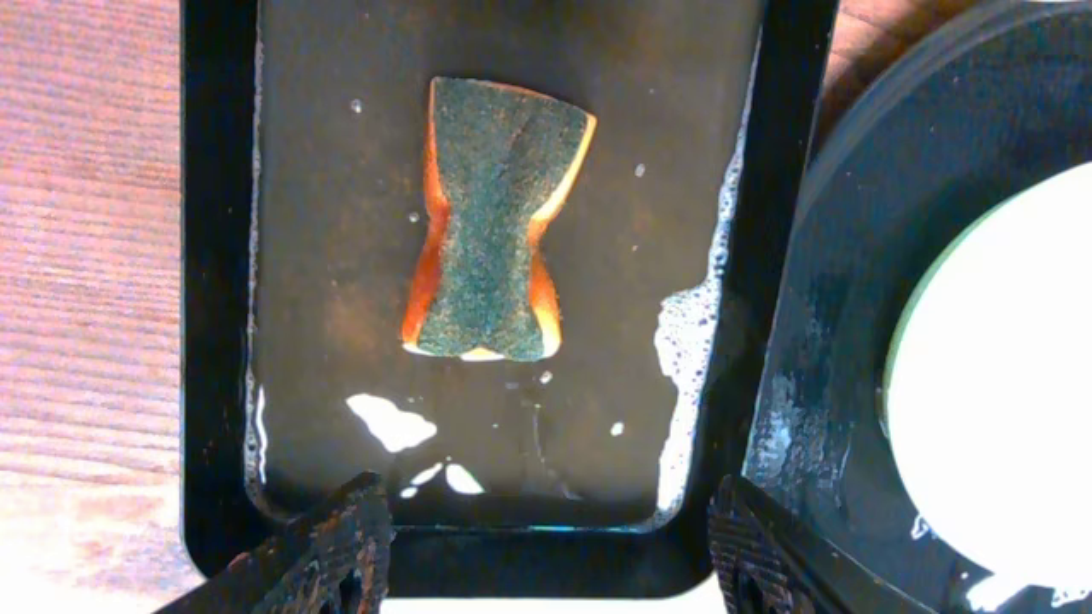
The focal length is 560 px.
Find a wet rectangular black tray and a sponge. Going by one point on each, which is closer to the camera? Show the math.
Wet rectangular black tray: pixel (453, 563), depth ≈ 20.6 cm
Sponge: pixel (509, 137), depth ≈ 17.6 cm
Compare the depths: 17.6 < 20.6
Answer: sponge
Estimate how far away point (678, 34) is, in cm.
19.9
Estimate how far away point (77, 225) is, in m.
0.19
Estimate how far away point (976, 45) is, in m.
0.22
